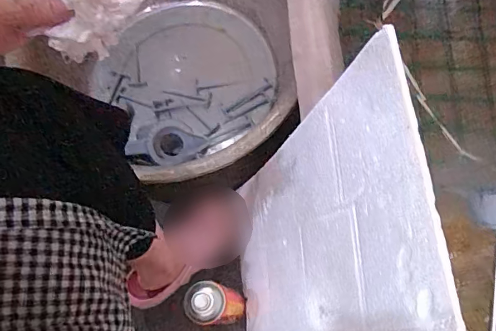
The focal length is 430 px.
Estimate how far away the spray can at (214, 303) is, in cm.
71.5
